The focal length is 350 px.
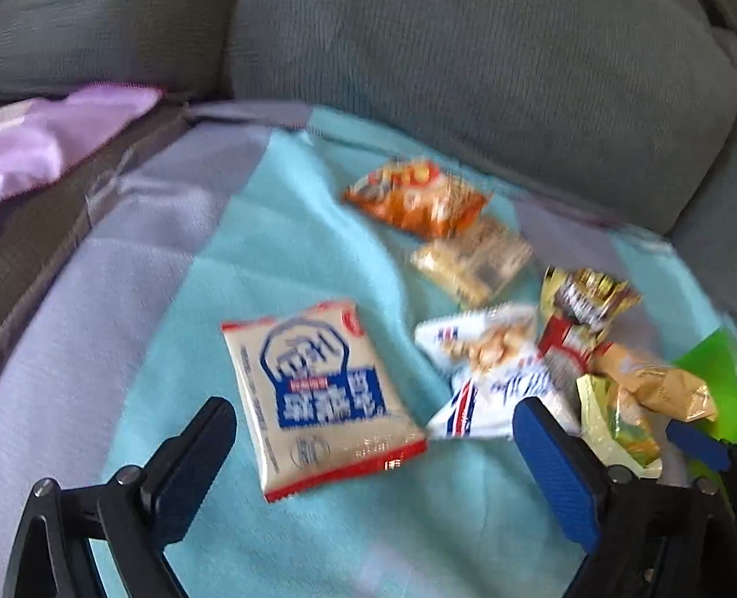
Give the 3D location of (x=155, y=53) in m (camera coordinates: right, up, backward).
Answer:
(-0.226, 0.259, -0.251)

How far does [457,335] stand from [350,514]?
0.352ft

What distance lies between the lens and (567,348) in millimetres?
176

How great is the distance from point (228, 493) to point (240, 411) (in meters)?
0.04

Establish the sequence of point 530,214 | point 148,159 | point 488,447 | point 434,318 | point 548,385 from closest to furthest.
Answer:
point 548,385, point 488,447, point 434,318, point 148,159, point 530,214

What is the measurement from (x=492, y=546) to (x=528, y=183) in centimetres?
35.0

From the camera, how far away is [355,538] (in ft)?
0.41

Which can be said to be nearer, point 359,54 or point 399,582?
point 399,582

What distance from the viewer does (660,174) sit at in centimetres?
31.1

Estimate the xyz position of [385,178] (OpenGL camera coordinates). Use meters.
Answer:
(0.012, 0.084, -0.236)

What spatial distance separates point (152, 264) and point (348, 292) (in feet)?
0.41

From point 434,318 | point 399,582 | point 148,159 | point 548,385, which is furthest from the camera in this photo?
point 148,159

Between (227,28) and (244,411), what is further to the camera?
(227,28)

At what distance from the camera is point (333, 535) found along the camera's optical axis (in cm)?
12.5

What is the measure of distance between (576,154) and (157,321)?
406mm

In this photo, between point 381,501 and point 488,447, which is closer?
point 381,501

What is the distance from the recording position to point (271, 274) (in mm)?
202

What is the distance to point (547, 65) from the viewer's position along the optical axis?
0.25m

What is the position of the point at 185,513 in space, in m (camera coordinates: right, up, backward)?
(-0.047, -0.054, -0.068)

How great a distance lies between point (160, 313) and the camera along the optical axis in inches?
6.70

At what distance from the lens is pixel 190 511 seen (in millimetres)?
71

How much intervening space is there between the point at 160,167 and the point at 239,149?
0.07m

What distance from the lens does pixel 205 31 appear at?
26.1 cm
